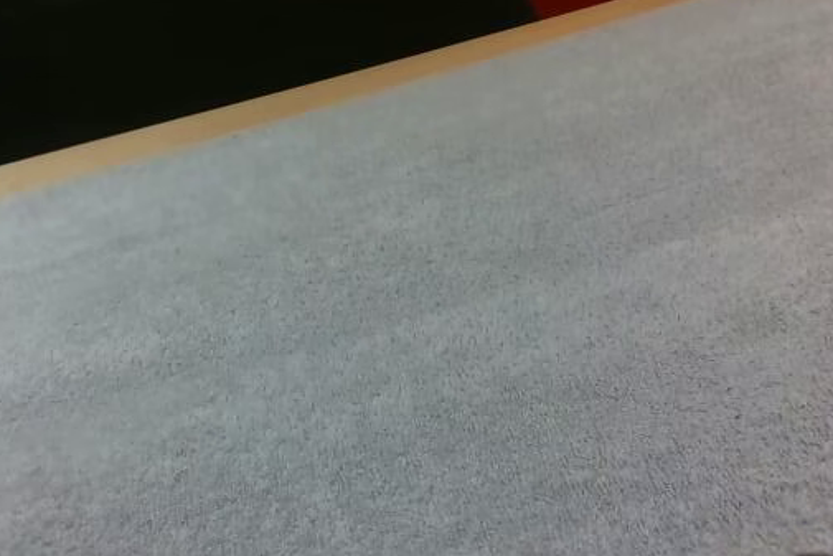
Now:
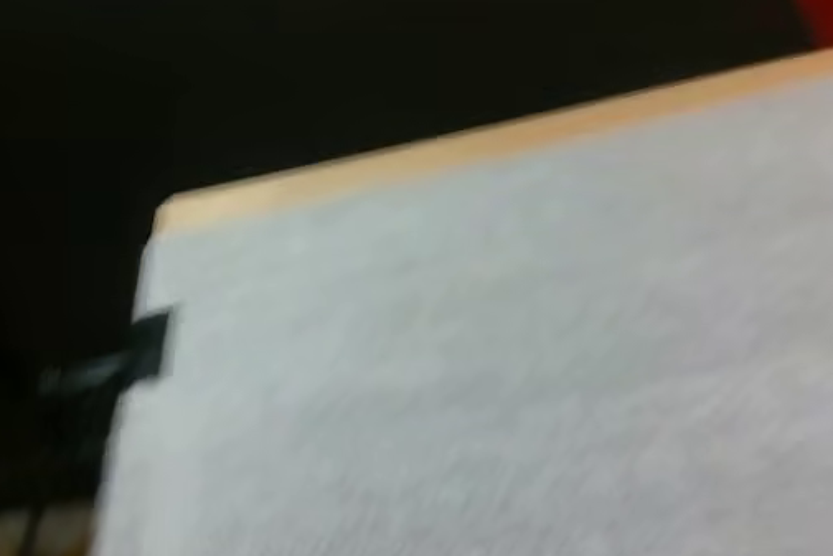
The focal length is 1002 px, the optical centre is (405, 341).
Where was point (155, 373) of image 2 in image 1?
out of view
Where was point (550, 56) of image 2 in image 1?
[286, 66]
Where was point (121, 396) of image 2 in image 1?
out of view
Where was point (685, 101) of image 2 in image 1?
[406, 72]
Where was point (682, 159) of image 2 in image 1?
[405, 123]
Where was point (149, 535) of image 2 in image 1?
out of view
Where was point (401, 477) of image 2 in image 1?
[104, 463]
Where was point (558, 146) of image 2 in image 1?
[280, 122]
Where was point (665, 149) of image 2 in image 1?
[388, 116]
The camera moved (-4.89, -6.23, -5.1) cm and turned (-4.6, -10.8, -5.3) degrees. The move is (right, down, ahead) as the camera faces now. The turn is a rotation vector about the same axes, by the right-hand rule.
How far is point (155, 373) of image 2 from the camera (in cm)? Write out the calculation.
Match in image 1: out of view, so can't triangulate
Depth ≈ 63.5 cm
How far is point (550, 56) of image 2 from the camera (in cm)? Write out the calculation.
Match in image 1: (286, 66)
Lens distortion: small
Corrected for the turn = (286, 66) rotated by (4.6, 10.8, 5.3) degrees = (505, -23)
Parallax in y = -23 - 56 = -79 px
Pixels from centre = -23 - 341 = -364 px
Depth = (focal length × move down - pixels from centre × move ahead) / parallax = (1002 × (-6.23) - (-364) × (-5.1)) / (-79) = (-6242.46 - 1856.4) / (-79) = -8098.86 / (-79) = 102.5 cm
